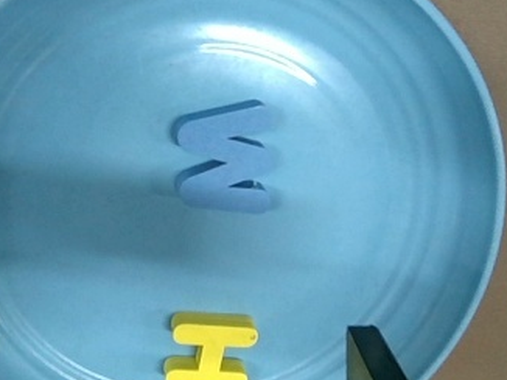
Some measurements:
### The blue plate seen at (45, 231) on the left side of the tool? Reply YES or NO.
YES

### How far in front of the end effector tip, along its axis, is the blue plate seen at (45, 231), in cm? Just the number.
4.4

